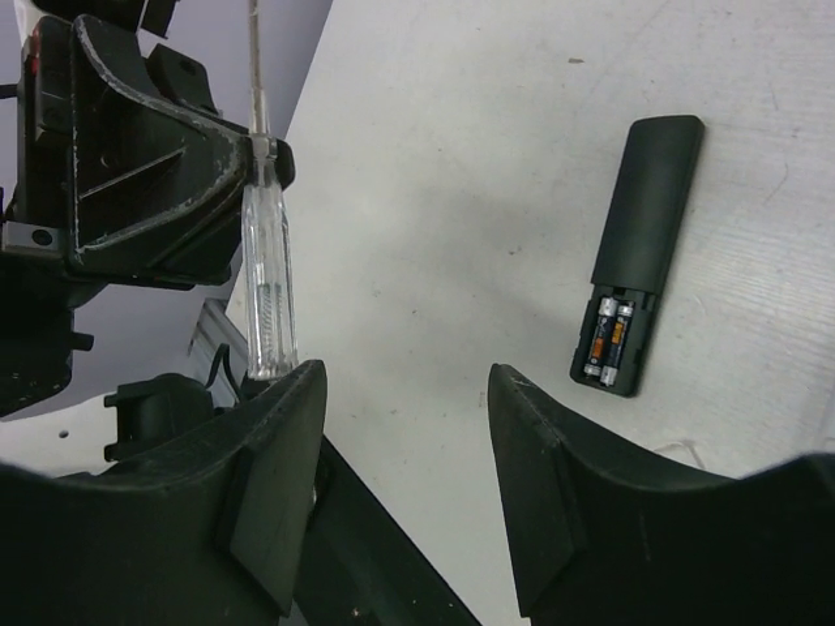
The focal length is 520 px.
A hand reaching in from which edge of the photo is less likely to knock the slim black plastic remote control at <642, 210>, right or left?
Left.
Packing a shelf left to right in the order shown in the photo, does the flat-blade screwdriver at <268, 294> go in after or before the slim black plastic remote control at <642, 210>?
Before.
